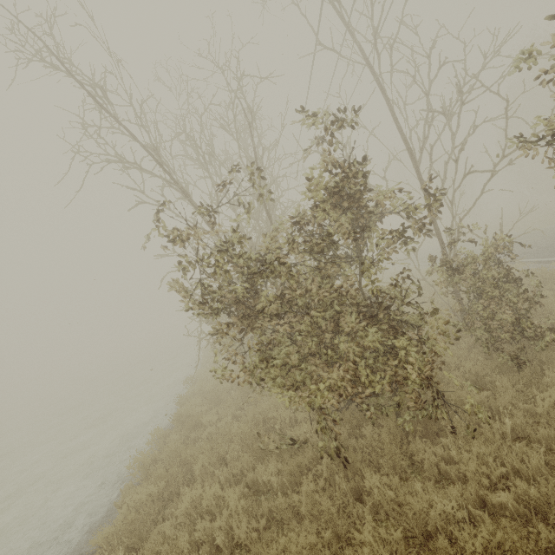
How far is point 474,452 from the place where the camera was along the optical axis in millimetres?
3967

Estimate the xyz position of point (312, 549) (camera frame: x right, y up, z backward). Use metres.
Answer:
(0.45, -3.46, -3.53)

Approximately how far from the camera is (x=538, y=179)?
34.7 m

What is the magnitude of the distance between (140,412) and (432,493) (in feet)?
45.7

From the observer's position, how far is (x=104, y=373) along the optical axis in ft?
102

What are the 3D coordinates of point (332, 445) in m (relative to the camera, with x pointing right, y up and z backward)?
(0.95, -2.90, -4.79)

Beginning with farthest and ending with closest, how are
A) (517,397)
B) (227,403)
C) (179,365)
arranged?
(179,365)
(227,403)
(517,397)

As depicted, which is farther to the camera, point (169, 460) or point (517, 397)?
point (169, 460)

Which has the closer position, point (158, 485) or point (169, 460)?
point (158, 485)

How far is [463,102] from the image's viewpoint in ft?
22.2

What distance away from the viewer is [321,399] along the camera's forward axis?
4.09 m

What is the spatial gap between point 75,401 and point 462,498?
27408mm

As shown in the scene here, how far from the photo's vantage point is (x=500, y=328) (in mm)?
6363

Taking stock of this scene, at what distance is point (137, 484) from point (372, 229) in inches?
335

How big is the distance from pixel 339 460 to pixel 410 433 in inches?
55.7

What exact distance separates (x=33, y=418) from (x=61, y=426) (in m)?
7.78

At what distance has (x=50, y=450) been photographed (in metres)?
13.6

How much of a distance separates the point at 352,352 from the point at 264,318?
1.69 meters

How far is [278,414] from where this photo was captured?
23.1ft

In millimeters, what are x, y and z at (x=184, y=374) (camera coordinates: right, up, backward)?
(-5905, -6125, -17578)

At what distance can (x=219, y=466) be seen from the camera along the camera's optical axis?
6.32 meters

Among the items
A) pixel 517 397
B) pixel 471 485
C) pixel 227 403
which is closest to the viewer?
pixel 471 485
